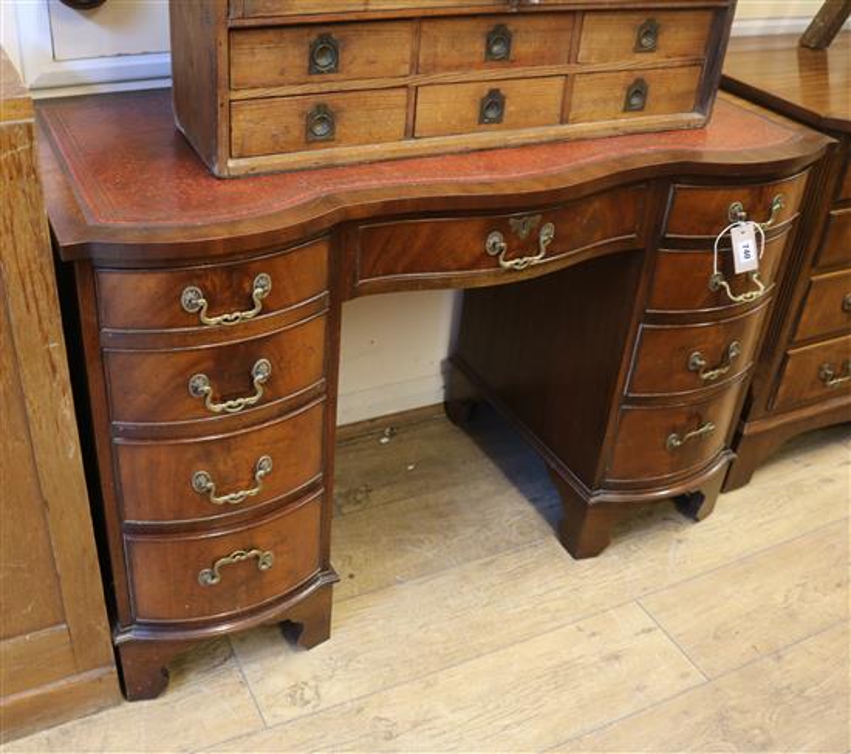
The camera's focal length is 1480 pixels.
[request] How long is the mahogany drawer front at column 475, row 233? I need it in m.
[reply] Roughly 0.42 m at its longest.
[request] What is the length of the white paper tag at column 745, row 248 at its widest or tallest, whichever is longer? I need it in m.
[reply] Maybe 0.08 m.
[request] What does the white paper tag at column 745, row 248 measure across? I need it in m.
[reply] About 0.04 m, judging by the image.
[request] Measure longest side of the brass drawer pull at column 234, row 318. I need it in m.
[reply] Looks like 0.11 m.
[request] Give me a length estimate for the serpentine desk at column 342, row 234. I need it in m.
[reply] That's around 1.08 m.
